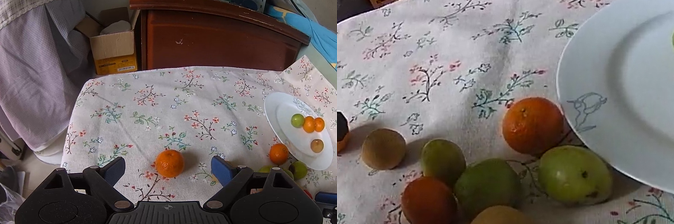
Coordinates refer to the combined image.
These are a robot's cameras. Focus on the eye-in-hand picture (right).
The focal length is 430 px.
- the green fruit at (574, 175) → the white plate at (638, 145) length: 0.039 m
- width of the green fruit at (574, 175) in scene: 0.036 m
